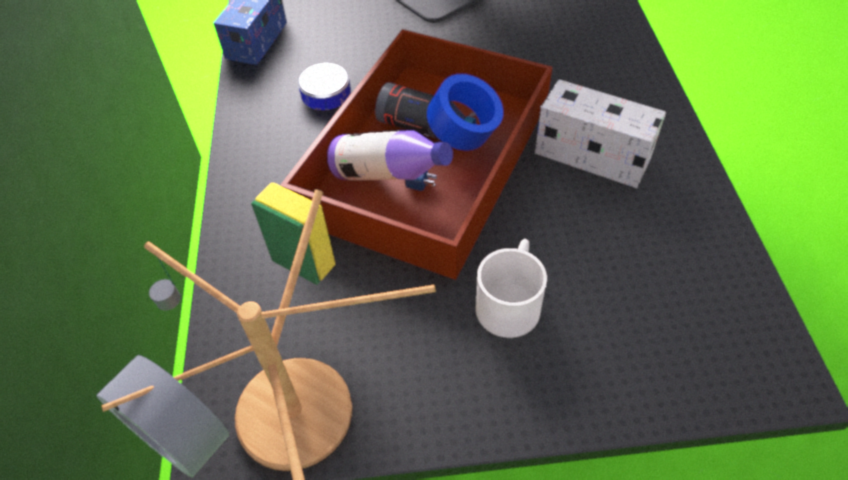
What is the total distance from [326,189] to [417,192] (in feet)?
0.447

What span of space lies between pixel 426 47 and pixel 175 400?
0.738 metres

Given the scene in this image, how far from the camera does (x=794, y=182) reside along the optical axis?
1833mm

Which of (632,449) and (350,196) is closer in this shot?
(632,449)

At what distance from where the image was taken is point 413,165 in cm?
90.3

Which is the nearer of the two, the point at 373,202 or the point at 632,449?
the point at 632,449

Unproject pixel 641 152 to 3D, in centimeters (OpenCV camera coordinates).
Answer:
(30.2, -12.2, 94.8)

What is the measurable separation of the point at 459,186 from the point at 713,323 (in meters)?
0.393

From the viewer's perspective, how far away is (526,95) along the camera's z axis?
1.116 meters

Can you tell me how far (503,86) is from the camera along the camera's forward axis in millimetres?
1122

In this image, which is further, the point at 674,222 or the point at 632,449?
the point at 674,222

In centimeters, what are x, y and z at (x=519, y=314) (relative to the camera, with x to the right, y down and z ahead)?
(11.4, 8.9, 81.4)

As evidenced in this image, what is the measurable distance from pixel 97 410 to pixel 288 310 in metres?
0.726

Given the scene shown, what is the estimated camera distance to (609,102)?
97.6 cm

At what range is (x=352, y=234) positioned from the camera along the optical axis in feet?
3.084

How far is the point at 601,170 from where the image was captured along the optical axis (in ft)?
3.310

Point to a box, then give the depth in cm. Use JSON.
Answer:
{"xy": [598, 132], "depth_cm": 95.9}

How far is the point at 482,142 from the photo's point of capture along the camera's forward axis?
1006mm
